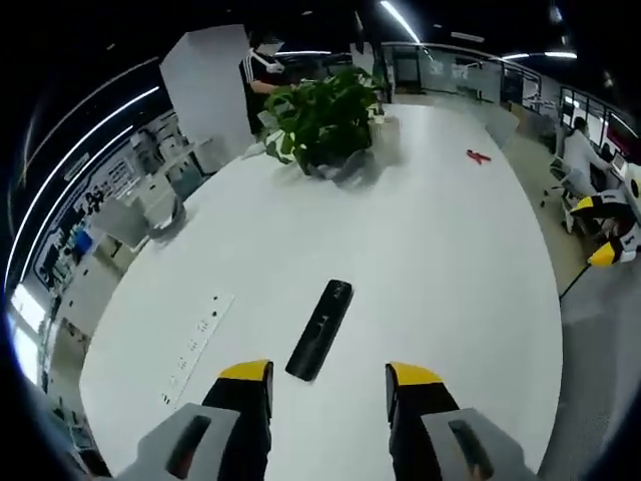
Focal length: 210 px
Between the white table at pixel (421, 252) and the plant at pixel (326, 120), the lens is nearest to the white table.
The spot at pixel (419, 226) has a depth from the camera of three hundred seventy-two millimetres.
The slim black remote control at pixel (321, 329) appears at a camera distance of two hundred seventy-six millimetres.
